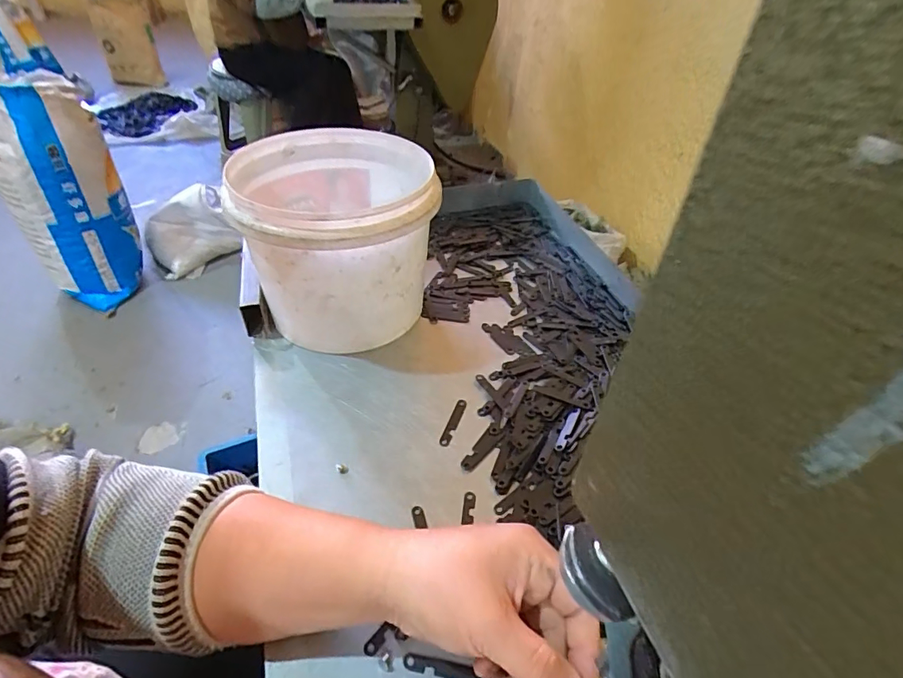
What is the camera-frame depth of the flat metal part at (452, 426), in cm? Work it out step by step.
Edges: (464, 399), (442, 446)
Physical span parallel to the image plane: about 4.5 cm
Apparent span = sqrt((464 - 442)^2 + (446 - 399)^2) = 52 px
Focal length: about 490 px
Depth = focal length * physical span / apparent span = 490 * 4.5 / 52 = 42.4 cm
